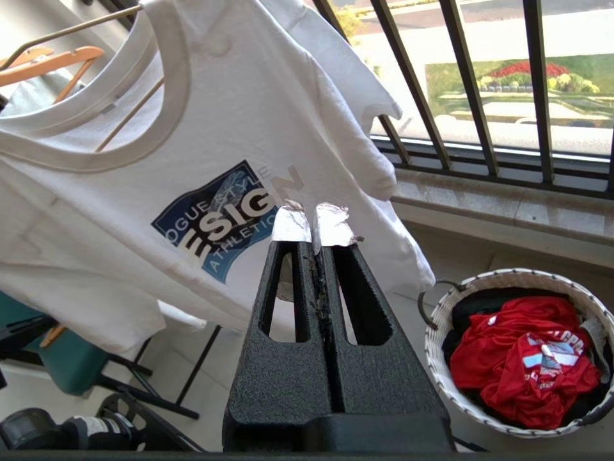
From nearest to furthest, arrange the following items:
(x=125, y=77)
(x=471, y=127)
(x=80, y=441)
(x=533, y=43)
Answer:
(x=125, y=77) < (x=80, y=441) < (x=533, y=43) < (x=471, y=127)

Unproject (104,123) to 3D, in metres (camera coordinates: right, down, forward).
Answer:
(-0.215, -0.113, 0.423)

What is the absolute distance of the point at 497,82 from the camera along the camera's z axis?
991 mm

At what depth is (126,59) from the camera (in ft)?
1.268

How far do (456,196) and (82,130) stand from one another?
1.016 m

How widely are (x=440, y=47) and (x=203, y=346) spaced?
135.9 cm

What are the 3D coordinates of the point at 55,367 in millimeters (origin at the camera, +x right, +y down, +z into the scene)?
(-763, 414, 1191)

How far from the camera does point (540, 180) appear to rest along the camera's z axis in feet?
3.438

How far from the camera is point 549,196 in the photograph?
42.31 inches

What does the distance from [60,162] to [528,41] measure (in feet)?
2.915

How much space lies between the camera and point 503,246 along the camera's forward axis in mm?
1315

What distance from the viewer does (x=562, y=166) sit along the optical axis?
1.034 metres

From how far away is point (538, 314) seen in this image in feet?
3.074

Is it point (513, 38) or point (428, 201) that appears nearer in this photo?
point (513, 38)

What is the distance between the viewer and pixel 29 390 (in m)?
1.413

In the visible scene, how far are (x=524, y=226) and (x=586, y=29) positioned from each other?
466 mm

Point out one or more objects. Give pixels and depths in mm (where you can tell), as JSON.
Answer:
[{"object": "laundry basket", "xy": [503, 288], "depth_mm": 1037}, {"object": "garment", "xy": [118, 210]}, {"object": "teal stool", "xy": [70, 365], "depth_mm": 1163}]

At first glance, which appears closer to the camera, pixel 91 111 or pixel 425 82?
pixel 91 111
